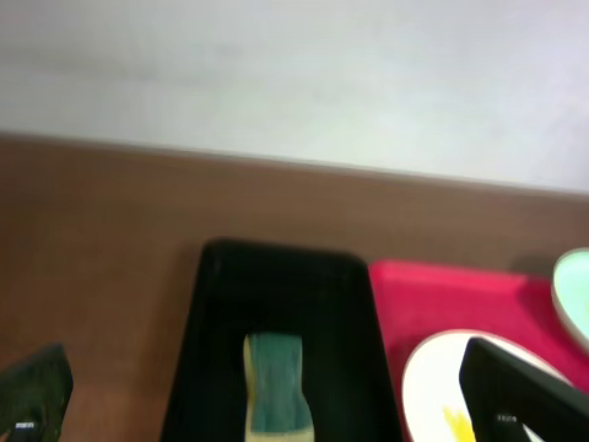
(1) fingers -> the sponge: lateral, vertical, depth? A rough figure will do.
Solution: right by 10 mm; down by 207 mm; forward by 149 mm
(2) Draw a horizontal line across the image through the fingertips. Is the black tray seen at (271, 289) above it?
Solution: yes
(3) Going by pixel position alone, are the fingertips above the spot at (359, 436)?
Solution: yes
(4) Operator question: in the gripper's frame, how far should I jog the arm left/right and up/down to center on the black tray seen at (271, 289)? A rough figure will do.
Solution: right by 3 mm; down by 198 mm
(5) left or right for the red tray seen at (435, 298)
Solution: right
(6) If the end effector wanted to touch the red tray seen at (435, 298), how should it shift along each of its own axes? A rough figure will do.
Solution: right by 200 mm; down by 222 mm; forward by 319 mm
